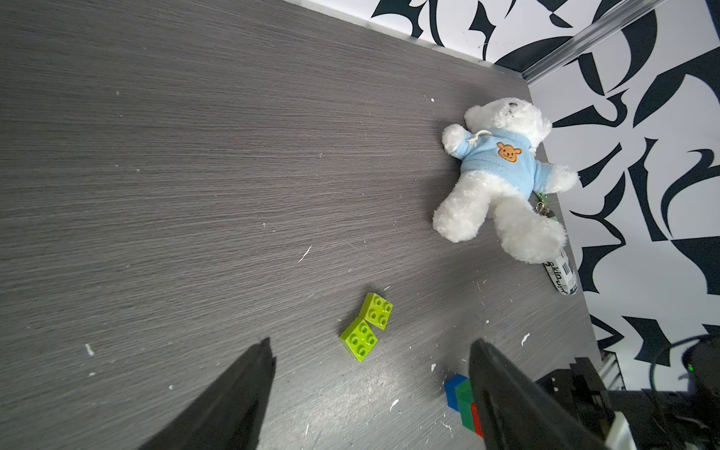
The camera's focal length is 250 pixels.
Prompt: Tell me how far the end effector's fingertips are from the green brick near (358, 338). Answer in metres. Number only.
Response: 0.213

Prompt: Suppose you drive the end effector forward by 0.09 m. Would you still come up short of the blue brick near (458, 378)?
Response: yes

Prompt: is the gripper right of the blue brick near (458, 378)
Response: no

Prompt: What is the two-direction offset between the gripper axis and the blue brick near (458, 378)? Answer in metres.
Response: right 0.133 / down 0.271

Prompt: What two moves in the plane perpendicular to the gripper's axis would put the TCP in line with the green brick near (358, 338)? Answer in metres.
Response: left 0.009 / down 0.161

